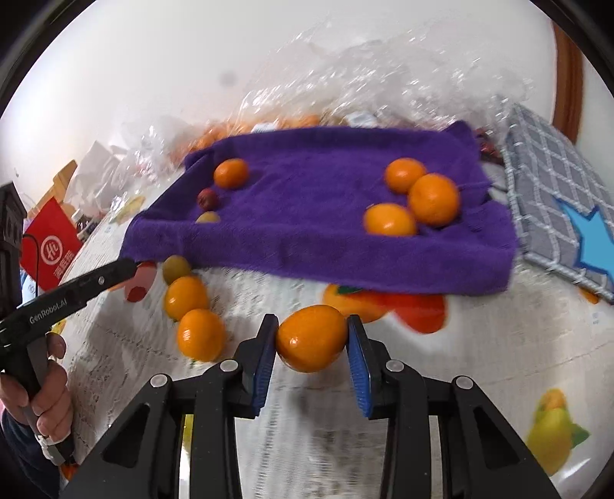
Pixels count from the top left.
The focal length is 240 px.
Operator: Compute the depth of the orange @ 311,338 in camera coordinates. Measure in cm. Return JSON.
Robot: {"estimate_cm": 9.7}
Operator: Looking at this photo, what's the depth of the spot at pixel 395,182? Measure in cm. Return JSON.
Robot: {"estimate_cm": 19.8}
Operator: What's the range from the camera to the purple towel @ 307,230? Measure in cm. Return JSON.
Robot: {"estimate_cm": 14.4}
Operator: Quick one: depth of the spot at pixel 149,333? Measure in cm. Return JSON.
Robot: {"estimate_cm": 15.0}
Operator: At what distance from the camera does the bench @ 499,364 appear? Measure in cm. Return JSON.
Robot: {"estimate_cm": 10.0}
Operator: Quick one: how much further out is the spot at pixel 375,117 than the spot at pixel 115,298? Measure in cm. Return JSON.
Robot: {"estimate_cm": 10.6}
